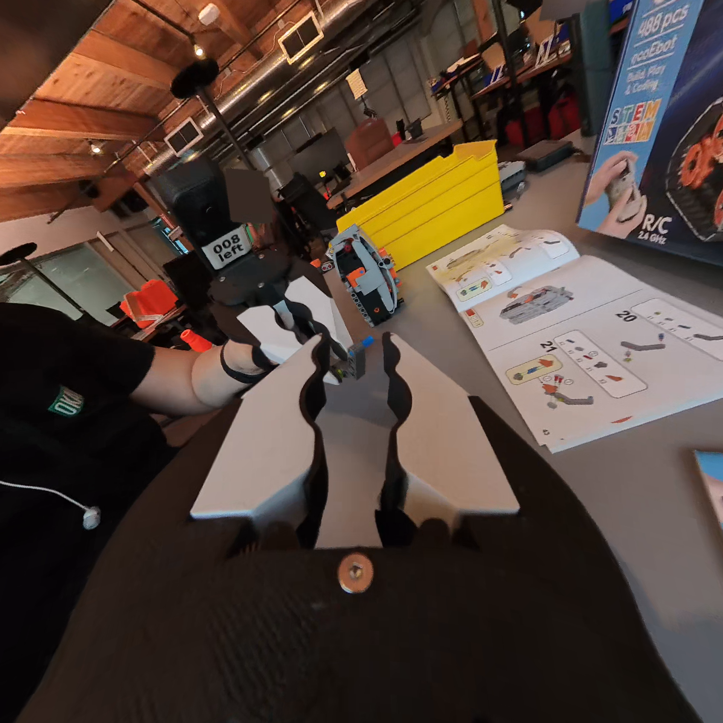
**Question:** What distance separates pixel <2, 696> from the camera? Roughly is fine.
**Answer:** approximately 22 cm

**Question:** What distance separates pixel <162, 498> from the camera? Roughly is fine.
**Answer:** approximately 7 cm

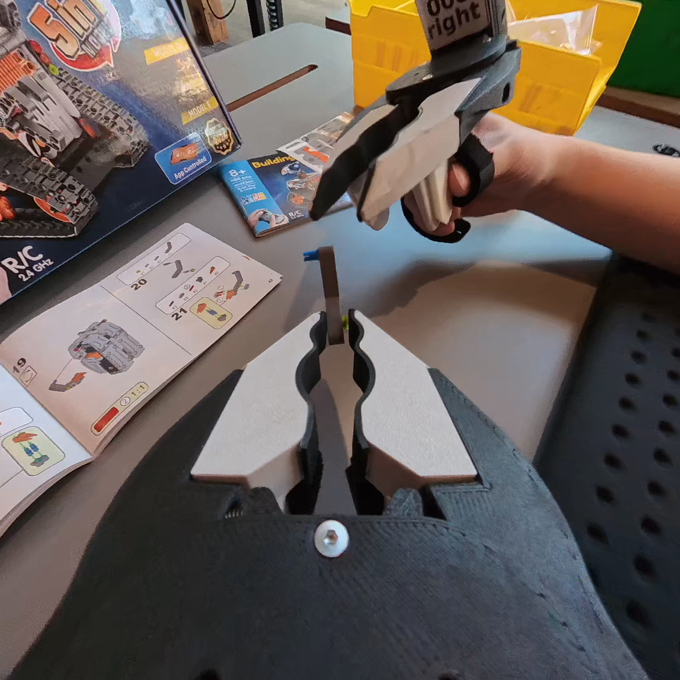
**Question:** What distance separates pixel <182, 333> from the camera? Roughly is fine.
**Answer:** approximately 22 cm

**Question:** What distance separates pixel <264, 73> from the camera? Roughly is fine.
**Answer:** approximately 47 cm

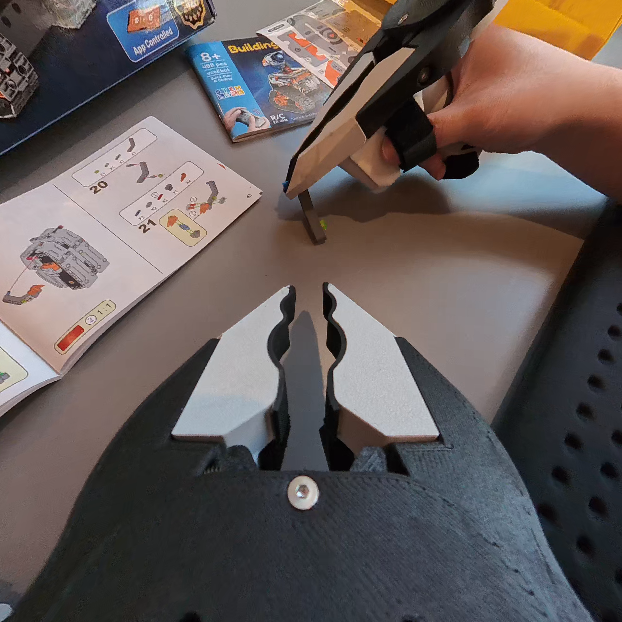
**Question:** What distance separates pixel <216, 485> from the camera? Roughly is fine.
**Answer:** approximately 5 cm

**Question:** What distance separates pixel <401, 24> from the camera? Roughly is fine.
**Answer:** approximately 15 cm

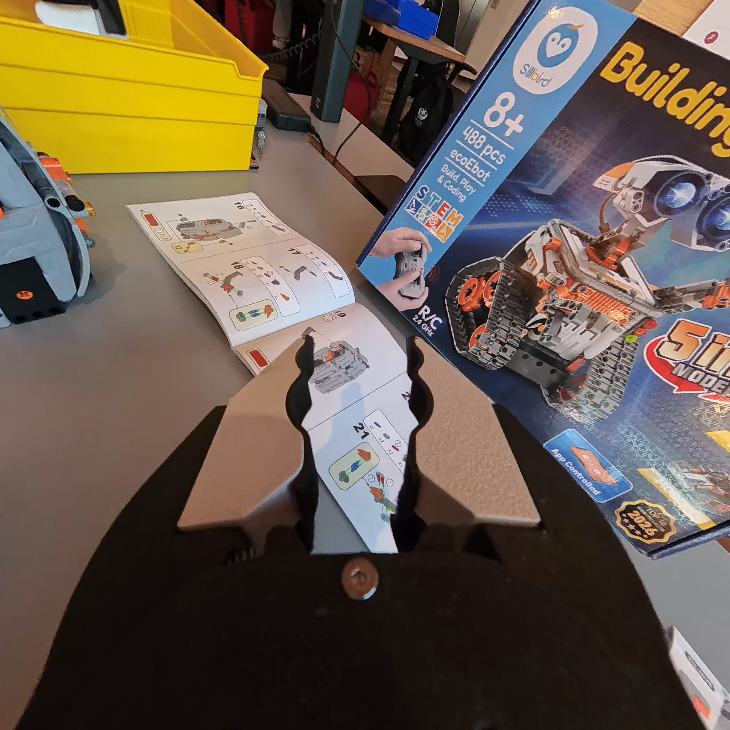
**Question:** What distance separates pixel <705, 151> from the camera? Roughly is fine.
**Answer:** approximately 17 cm

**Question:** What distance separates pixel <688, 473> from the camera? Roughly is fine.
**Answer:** approximately 19 cm

